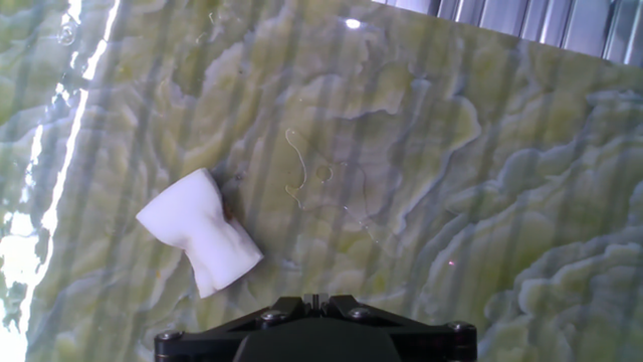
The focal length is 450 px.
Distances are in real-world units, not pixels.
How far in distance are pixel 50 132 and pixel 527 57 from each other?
0.446 m

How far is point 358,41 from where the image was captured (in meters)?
0.419

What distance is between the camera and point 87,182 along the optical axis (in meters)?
0.425

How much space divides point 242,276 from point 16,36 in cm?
30.6

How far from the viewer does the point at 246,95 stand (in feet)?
1.383

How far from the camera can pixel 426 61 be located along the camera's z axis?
1.371 feet

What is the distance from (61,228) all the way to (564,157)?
0.470m

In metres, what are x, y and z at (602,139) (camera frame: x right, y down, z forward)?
(0.254, -0.034, 0.417)

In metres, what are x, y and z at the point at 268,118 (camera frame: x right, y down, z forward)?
(-0.052, -0.054, 0.422)

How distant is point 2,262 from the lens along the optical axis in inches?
16.85

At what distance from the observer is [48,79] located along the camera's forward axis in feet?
1.388

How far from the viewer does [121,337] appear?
16.88 inches

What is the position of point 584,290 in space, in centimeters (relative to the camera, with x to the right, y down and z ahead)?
(23.9, 10.5, 42.0)

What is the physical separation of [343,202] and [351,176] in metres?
0.026

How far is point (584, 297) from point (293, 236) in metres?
0.274

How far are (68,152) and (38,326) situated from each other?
0.167 metres

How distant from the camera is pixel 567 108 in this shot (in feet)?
1.367

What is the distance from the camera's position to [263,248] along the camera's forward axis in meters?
0.425
